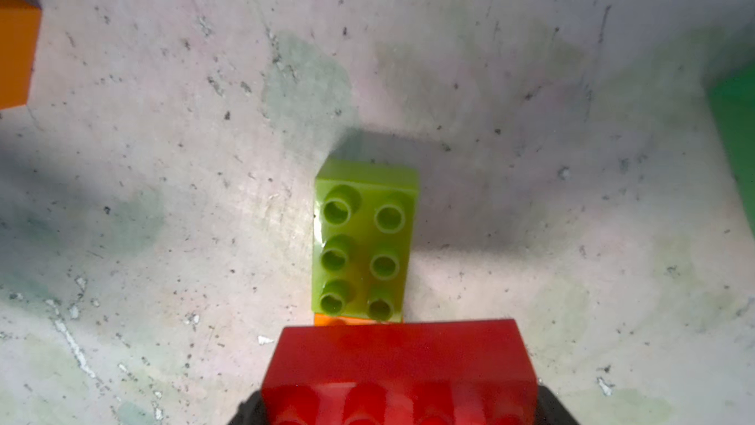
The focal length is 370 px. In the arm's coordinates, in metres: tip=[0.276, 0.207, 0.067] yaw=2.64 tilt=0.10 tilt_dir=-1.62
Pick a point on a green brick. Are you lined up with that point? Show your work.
Green brick: pixel (365, 193)
Going straight down, the gripper lands at: (393, 403)
Error right in the picture ≈ -0.009 m
Error up in the picture ≈ 0.043 m
Picture right, in the arm's axes = (cos(yaw), sin(yaw)) = (cos(2.64), sin(2.64)) = (-0.877, 0.481)
Picture up, in the arm's axes = (-sin(yaw), cos(yaw)) = (-0.481, -0.877)
Move = error right × picture right + error up × picture up = -0.009 × (-0.877, 0.481) + 0.043 × (-0.481, -0.877) = (-0.013, -0.042) m
Target = tip + move = (0.276, 0.207) + (-0.013, -0.042) = (0.263, 0.165) m
Length of the move = √((-0.013)² + (-0.042)²) = 0.044 m
Lined up (within 0.02 m)? 0.044 ≥ 0.02, so no
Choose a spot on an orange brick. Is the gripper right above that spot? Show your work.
Orange brick: pixel (7, 18)
Going straight down, the gripper lands at: (393, 403)
Error right in the picture ≈ -0.115 m
Error up in the picture ≈ 0.084 m
Picture right, in the arm's axes = (cos(yaw), sin(yaw)) = (cos(2.64), sin(2.64)) = (-0.877, 0.481)
Picture up, in the arm's axes = (-sin(yaw), cos(yaw)) = (-0.481, -0.877)
Move = error right × picture right + error up × picture up = -0.115 × (-0.877, 0.481) + 0.084 × (-0.481, -0.877) = (0.060, -0.129) m
Target = tip + move = (0.276, 0.207) + (0.060, -0.129) = (0.336, 0.078) m
Length of the move = √(0.060² + (-0.129)²) = 0.142 m
Lined up (within 0.02 m)? 0.142 ≥ 0.02, so no
